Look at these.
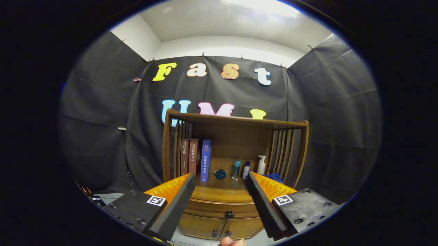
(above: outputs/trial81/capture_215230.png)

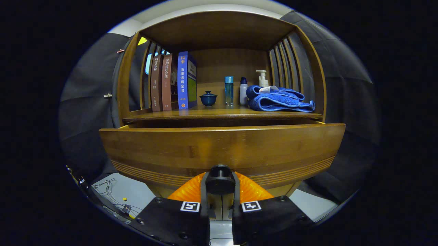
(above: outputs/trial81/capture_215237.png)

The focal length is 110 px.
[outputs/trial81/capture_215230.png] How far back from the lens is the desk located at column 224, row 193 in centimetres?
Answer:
About 43.1 cm
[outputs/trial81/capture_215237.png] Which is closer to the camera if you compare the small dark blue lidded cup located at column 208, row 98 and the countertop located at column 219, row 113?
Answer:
The countertop
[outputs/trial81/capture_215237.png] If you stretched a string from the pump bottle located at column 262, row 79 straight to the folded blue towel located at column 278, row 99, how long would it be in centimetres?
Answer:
About 24.5 cm
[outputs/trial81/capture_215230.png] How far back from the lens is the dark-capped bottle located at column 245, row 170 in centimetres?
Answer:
About 59.9 cm
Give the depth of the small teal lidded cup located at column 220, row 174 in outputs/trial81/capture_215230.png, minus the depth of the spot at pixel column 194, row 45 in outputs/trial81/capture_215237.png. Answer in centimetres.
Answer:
18.4 cm
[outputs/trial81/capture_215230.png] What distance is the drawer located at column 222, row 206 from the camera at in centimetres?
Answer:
About 33.6 cm
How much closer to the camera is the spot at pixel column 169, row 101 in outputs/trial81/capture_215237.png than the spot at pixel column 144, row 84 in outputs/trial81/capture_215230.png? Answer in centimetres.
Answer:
68.7 cm
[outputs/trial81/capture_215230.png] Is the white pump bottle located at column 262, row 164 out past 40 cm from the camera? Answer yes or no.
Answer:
Yes
